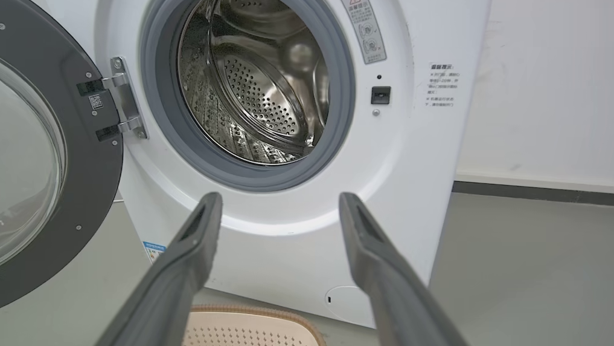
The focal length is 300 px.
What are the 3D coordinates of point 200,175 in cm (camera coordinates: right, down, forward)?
(-19.6, 0.4, 53.3)

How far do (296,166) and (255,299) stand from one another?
35.5 centimetres

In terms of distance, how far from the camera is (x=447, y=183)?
404mm

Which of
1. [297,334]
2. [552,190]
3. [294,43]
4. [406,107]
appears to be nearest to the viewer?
[406,107]

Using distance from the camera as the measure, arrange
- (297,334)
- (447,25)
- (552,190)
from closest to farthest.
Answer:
(447,25) < (297,334) < (552,190)

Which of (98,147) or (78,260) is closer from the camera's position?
(98,147)

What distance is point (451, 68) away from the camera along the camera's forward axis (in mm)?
341

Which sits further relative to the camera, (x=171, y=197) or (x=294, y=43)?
(x=294, y=43)

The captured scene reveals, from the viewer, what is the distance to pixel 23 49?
0.344m

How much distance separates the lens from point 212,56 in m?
0.804

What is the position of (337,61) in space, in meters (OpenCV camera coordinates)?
(0.035, -0.137, 0.380)

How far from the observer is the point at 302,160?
0.465 m

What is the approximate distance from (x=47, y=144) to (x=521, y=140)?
111.1 centimetres

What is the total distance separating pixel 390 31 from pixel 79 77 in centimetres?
43.0

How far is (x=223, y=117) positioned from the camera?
2.658 ft

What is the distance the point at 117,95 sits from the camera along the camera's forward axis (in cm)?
46.5

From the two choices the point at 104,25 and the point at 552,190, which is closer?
the point at 104,25

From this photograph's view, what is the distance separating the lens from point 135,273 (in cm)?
75.6

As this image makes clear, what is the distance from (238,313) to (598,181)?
1060 mm

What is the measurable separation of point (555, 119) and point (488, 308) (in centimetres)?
55.9

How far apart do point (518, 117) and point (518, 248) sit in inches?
14.16

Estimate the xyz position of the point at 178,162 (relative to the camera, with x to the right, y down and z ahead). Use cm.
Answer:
(-23.9, -2.0, 53.3)

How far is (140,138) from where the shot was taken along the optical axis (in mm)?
520
